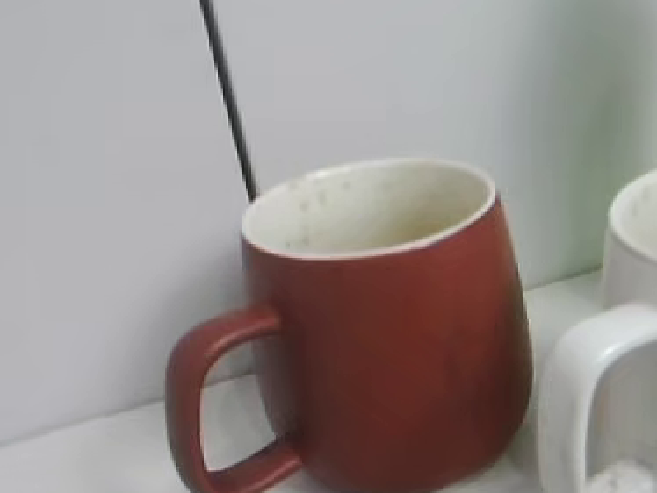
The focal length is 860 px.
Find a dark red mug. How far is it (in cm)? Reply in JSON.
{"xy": [385, 311], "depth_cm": 23.4}
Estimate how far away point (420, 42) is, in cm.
32.4
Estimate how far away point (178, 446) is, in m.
0.241
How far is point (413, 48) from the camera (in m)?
0.324
